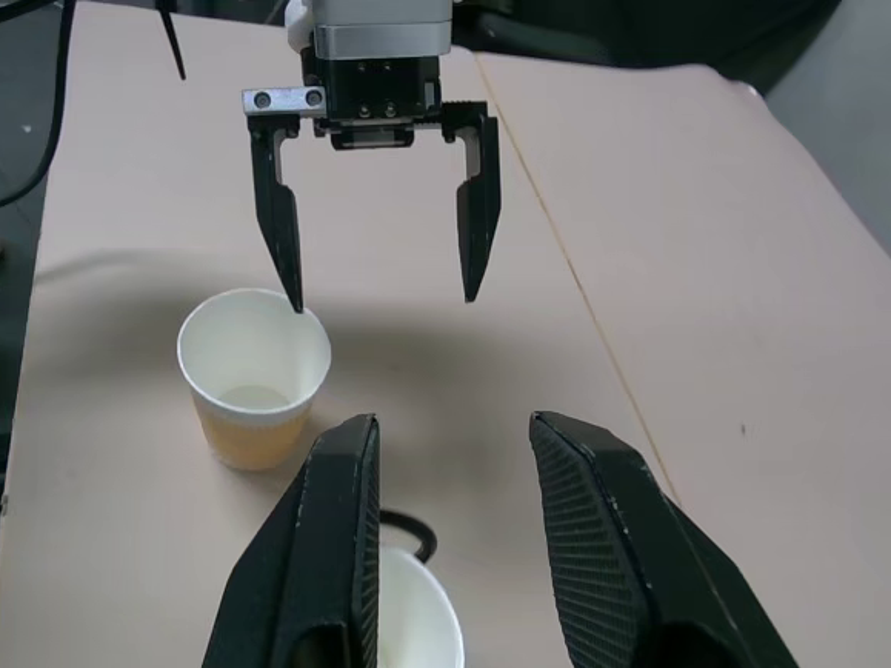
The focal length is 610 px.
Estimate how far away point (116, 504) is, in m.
0.325
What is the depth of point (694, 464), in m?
0.427
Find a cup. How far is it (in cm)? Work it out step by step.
Location: (253, 354)
Opposite edges: (232, 291), (290, 453)
Size in the image = √((290 − 232)² + (453 − 291)²) = 172 px
Physical size ≈ 9.6 cm
Distance = focal length × physical size / size in the image = 610 × 9.6 / 172 = 34.0 cm
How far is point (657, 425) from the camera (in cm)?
43.7
